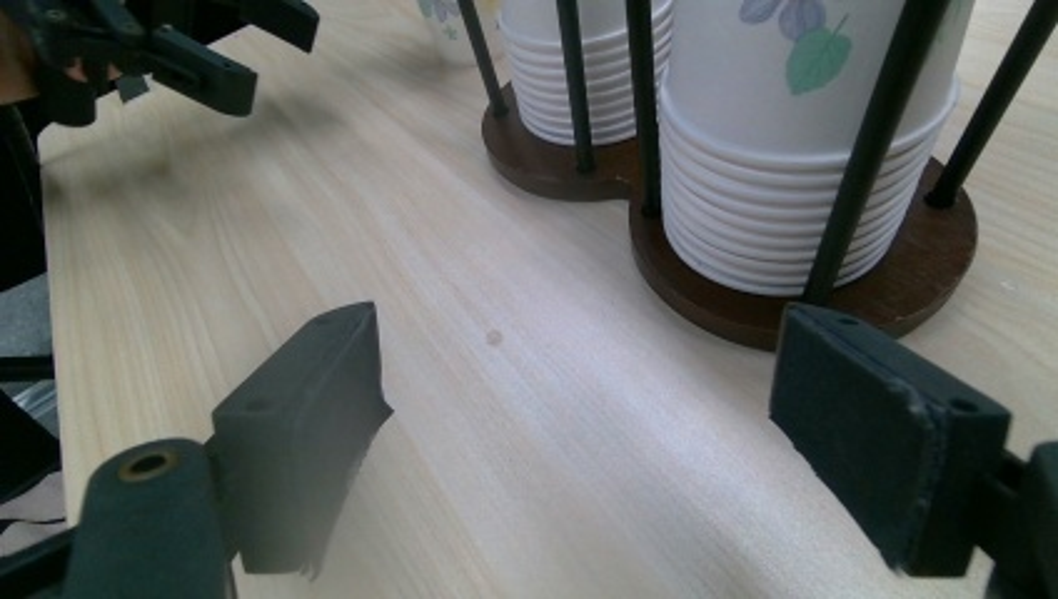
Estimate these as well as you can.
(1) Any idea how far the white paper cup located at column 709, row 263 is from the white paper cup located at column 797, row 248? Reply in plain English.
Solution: Roughly 27 mm in a straight line.
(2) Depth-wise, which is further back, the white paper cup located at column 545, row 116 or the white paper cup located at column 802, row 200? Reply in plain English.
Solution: The white paper cup located at column 545, row 116 is further.
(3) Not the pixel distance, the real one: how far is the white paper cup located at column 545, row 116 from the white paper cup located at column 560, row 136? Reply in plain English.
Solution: About 10 mm.
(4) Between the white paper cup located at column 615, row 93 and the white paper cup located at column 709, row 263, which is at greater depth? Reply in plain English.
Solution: The white paper cup located at column 615, row 93 is more distant.
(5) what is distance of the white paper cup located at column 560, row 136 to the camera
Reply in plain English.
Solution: It's about 229 mm away.
